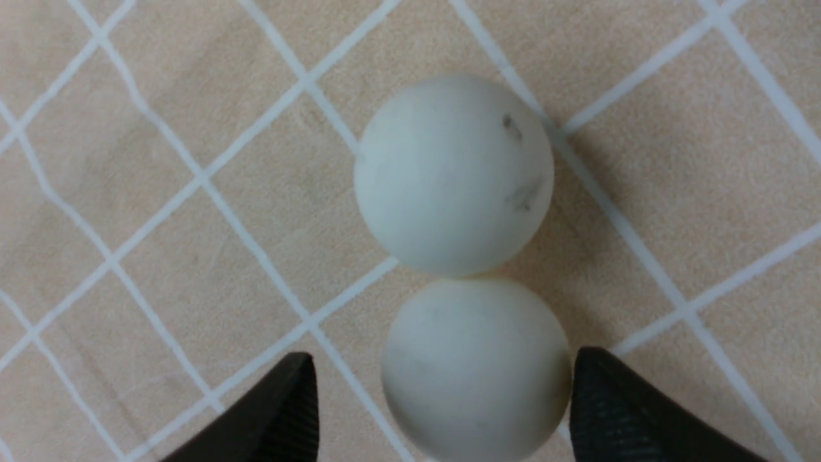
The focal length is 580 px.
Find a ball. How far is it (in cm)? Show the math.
Position in the image: (454, 158)
Edge pixels: (435, 77), (472, 274)
Size in the image = sqrt((472 - 435)^2 + (274 - 77)^2) = 200 px
Actual size: about 3.5 cm
Depth = focal length * actual size / size in the image = 580 * 3.5 / 200 = 10.2 cm
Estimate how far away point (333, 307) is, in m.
0.142
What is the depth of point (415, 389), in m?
0.102
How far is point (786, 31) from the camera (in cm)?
10.8
